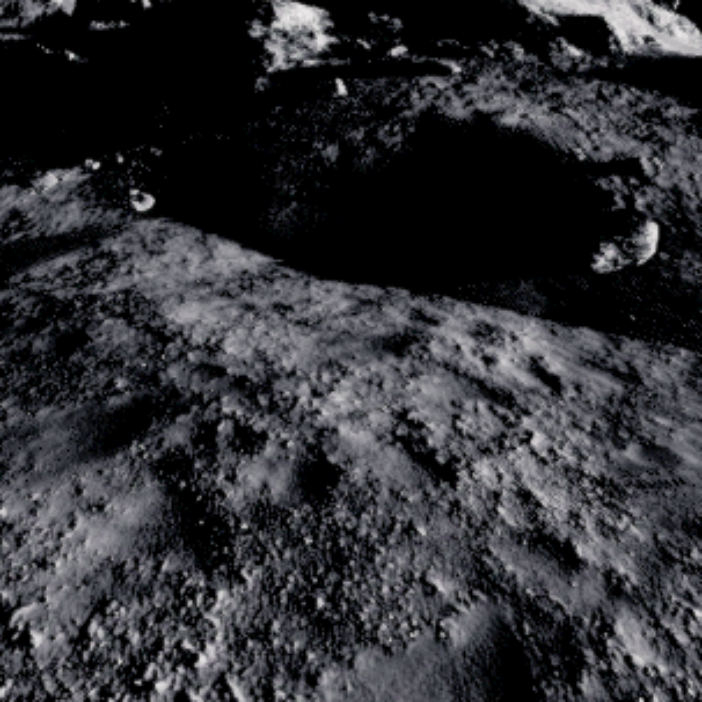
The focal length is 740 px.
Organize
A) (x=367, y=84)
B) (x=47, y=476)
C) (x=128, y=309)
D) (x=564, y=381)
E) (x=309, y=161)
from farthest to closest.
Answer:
(x=367, y=84) > (x=309, y=161) > (x=128, y=309) > (x=564, y=381) > (x=47, y=476)

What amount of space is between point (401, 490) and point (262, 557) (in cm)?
140

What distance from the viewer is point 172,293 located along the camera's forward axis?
449 inches

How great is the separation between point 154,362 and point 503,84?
23.0 m

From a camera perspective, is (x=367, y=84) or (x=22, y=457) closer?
(x=22, y=457)

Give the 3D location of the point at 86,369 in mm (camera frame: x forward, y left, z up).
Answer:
(7997, 2929, -211)

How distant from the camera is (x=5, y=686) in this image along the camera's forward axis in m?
4.16

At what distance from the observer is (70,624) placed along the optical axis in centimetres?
462

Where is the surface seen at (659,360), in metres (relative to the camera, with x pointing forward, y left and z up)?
(10.18, -4.08, -0.14)

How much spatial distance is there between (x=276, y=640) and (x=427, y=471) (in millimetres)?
2260

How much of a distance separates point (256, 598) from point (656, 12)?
62.6m

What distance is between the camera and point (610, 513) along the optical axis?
633 cm

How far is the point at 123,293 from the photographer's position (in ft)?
36.3

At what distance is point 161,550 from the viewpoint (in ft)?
17.5

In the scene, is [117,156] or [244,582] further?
[117,156]

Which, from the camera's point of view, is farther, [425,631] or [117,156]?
[117,156]

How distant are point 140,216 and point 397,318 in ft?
29.4

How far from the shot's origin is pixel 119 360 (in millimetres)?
8266

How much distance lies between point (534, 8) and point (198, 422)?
33.2 metres

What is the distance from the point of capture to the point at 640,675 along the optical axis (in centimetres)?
470

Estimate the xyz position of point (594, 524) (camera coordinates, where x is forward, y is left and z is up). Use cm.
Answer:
(611, -195, -142)

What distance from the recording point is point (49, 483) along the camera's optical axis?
5.84 meters

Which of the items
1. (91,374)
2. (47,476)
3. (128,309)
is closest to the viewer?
(47,476)
